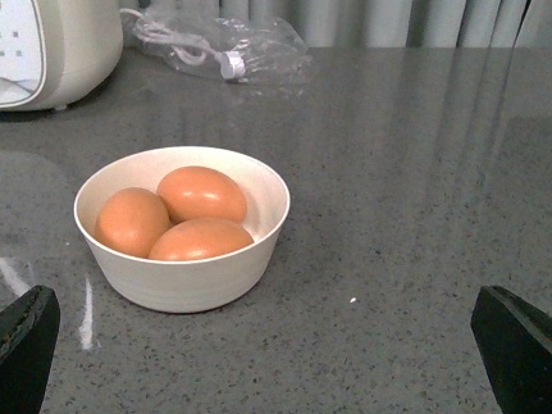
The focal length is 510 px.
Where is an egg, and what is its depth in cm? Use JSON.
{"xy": [201, 237], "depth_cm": 25.5}
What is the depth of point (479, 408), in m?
0.219
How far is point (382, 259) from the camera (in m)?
0.308
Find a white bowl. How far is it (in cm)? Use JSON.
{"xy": [186, 287], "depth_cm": 24.8}
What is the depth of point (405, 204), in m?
0.360
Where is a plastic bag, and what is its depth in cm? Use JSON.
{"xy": [201, 44], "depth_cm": 63.3}
